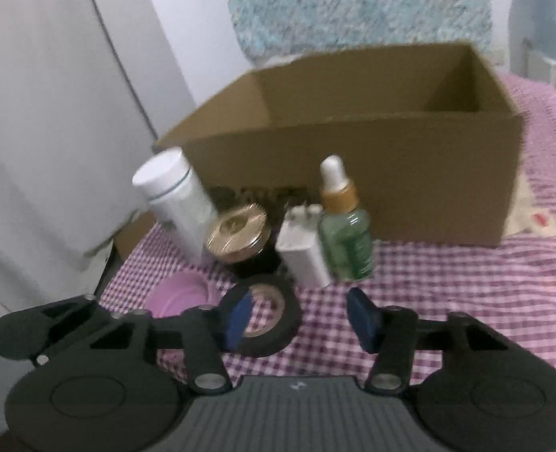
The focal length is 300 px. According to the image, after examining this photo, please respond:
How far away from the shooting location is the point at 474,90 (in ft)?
0.92

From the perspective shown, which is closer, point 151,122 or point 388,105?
point 388,105

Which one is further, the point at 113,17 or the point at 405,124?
the point at 113,17

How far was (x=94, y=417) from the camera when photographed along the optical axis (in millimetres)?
40

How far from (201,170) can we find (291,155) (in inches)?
4.05

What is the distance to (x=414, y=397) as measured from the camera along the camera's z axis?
49 millimetres

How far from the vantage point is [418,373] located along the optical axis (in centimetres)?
16.4

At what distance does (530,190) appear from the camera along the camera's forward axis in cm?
24.1

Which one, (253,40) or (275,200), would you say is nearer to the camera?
(275,200)

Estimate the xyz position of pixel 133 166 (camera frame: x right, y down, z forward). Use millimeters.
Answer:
(-610, -248, 1132)

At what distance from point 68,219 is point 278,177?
42.43 inches

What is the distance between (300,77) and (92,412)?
0.43 m

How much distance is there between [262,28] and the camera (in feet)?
4.08

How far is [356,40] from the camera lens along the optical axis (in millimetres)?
1172

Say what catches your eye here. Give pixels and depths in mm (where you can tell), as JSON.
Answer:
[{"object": "white bottle", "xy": [177, 203], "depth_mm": 262}, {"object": "black tape roll", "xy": [278, 319]}, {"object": "white charger plug", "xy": [302, 255]}, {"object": "green dropper bottle", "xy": [346, 235]}, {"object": "gold-lidded jar", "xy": [237, 235], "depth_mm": 250}, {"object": "pink lid", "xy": [183, 295]}]

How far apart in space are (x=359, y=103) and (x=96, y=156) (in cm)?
103.8

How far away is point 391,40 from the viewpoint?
43.98 inches

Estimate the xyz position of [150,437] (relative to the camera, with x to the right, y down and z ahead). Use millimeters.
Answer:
(-23, 36, 39)
